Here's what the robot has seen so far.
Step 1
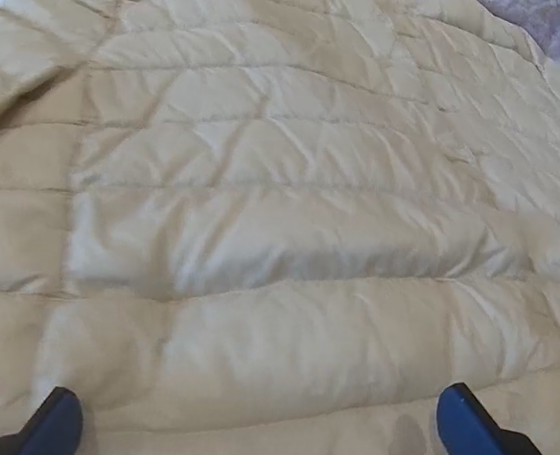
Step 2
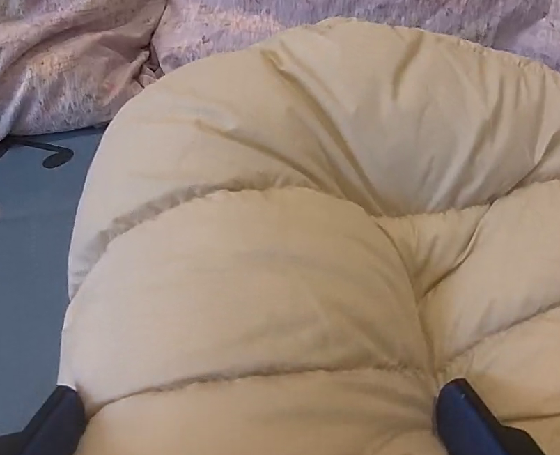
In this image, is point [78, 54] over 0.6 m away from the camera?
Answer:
Nope.
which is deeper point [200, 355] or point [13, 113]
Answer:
Point [13, 113].
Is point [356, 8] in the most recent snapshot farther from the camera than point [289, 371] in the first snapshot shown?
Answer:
Yep.
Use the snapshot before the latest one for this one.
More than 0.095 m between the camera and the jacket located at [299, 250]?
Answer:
Yep.
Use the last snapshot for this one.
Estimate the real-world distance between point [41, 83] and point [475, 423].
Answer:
Roughly 0.309 m.
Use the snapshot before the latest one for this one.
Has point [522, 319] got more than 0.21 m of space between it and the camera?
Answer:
Nope.
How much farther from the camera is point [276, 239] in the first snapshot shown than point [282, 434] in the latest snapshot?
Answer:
0.072 m.
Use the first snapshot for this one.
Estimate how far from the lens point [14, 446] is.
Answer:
Roughly 0.069 m.
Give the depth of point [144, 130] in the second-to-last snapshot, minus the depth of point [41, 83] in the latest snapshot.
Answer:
-0.073 m.
